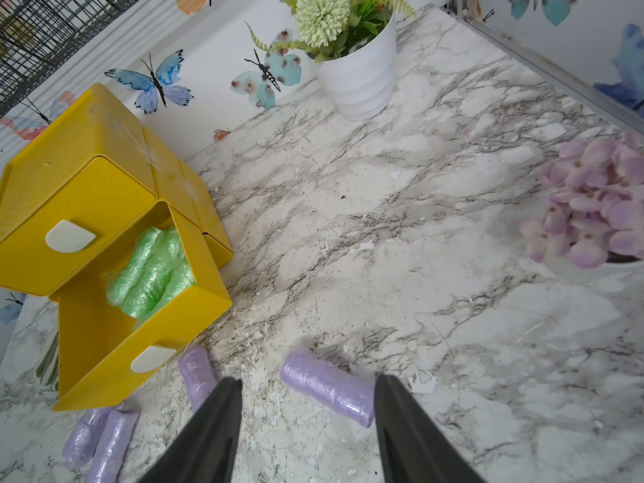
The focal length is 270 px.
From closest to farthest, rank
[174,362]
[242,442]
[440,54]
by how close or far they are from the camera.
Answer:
[242,442] → [174,362] → [440,54]

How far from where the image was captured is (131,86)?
1.561ft

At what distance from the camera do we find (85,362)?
291 millimetres

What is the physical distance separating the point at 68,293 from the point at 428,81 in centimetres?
59.6

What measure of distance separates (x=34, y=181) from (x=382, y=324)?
0.44 meters

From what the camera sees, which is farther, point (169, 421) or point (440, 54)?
point (440, 54)

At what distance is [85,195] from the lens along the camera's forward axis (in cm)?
26.0

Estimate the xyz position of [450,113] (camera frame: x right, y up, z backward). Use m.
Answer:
(0.182, 0.172, -0.403)

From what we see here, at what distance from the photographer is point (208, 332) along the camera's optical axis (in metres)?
0.39

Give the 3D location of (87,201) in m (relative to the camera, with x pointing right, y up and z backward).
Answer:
(-0.247, 0.040, -0.264)

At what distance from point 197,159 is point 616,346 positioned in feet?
2.26

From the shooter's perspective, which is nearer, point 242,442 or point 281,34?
point 242,442

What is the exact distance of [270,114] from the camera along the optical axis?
570 mm

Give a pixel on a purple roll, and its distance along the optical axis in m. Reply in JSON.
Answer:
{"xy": [330, 391], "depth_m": 0.266}

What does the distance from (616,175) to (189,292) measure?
0.34 m

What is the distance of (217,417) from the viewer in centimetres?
7.8

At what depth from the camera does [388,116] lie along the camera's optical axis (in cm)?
44.4

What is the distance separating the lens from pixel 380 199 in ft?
1.25
